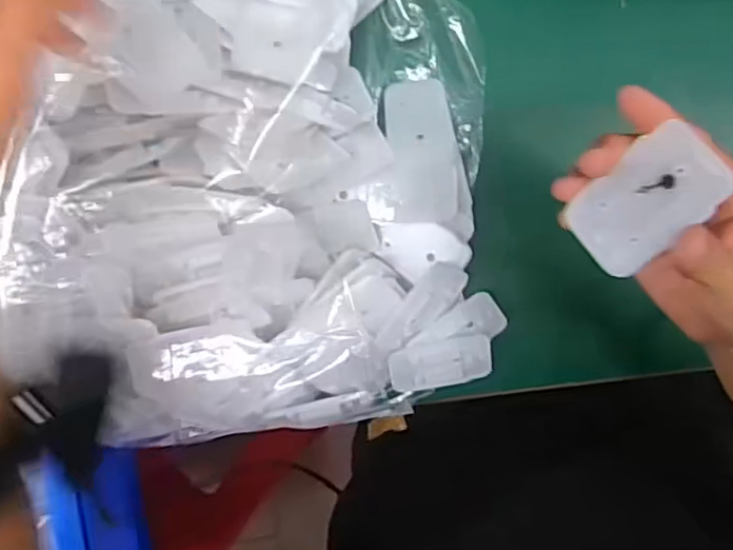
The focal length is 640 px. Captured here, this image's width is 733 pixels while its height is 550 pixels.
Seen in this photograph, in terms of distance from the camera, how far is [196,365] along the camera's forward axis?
41.3 centimetres

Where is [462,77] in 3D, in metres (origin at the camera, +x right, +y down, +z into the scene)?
(0.068, -0.139, 0.438)

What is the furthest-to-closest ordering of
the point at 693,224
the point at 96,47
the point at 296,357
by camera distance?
the point at 296,357 → the point at 96,47 → the point at 693,224

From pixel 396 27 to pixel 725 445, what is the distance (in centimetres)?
33.0

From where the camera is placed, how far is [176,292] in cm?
41.1

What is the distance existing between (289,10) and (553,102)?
0.660 ft

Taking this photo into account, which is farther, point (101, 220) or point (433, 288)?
point (433, 288)

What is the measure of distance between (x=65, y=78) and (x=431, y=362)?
0.277m

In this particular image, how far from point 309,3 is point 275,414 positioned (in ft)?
0.838

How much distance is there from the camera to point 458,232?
1.428 ft

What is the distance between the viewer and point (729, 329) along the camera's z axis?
28.8 centimetres

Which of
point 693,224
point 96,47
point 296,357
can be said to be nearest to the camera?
point 693,224

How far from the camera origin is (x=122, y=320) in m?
0.416

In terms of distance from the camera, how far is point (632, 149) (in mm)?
267

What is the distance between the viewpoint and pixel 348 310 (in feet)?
1.362

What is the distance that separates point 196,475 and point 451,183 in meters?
0.798

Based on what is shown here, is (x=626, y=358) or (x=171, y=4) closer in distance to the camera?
(x=171, y=4)

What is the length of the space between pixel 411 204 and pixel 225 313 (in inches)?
5.17

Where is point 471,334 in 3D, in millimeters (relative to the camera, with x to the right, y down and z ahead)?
(74, 40, 445)

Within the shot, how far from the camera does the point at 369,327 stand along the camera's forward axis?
0.435 metres

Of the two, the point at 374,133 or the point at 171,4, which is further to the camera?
the point at 374,133

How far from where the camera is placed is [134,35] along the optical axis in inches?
14.93

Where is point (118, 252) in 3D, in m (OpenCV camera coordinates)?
(-0.136, -0.016, 0.406)
